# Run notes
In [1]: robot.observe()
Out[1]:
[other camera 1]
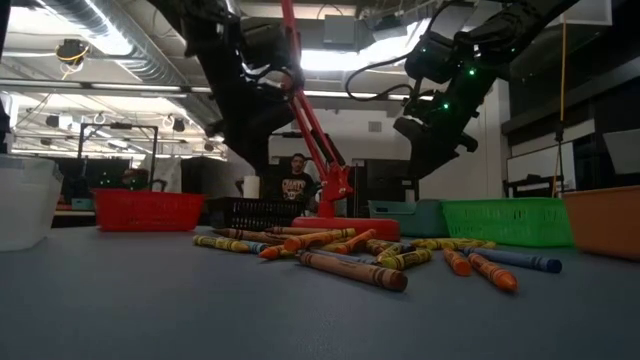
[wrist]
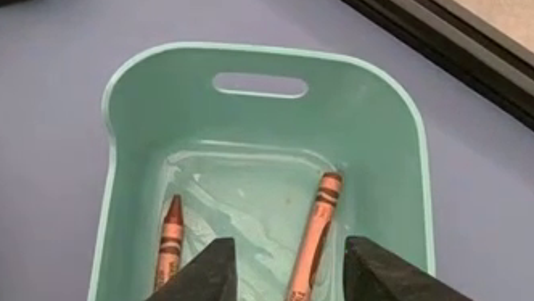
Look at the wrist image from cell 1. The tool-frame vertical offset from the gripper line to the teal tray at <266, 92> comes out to 17 mm up.
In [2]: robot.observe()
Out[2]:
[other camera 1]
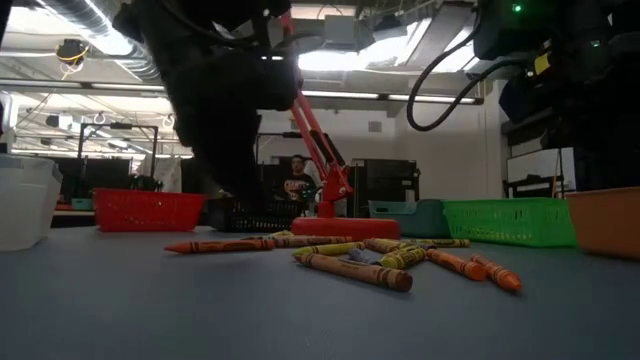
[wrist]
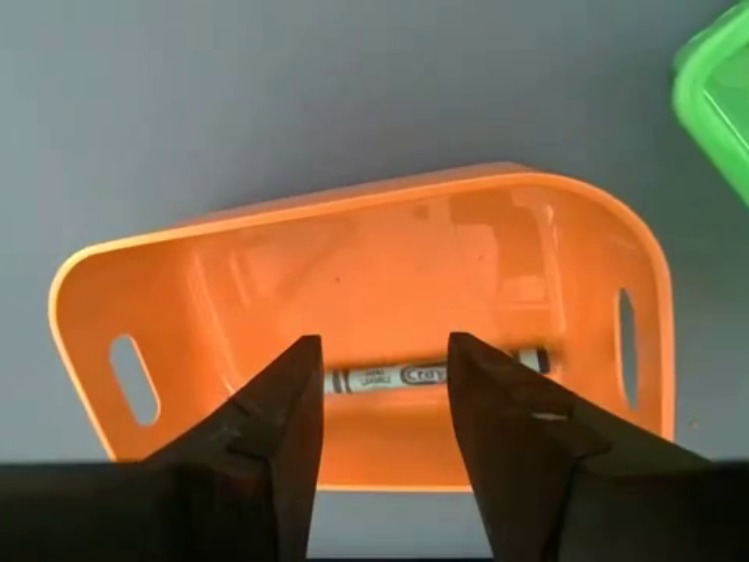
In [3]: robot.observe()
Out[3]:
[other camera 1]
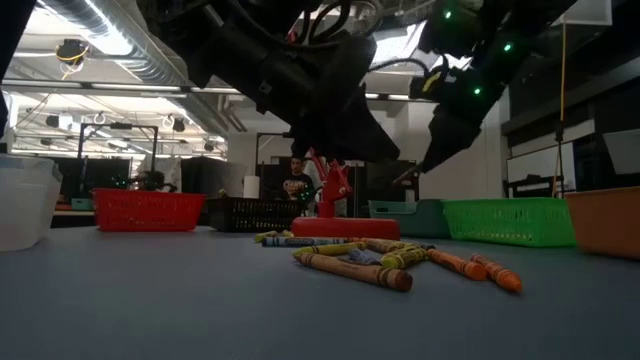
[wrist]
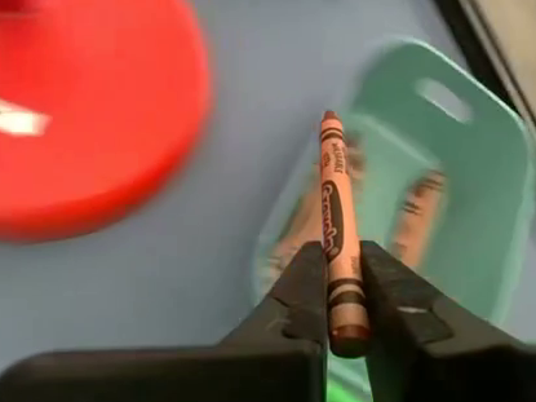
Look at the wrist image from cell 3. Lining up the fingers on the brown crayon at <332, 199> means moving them 2 mm to the left and 14 mm up.
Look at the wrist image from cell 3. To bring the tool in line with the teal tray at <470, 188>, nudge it right.
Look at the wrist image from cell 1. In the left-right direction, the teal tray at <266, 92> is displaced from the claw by 2 mm to the left.
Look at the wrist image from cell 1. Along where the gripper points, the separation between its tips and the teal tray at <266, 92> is 104 mm.
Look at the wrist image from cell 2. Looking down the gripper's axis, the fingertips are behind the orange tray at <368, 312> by 70 mm.
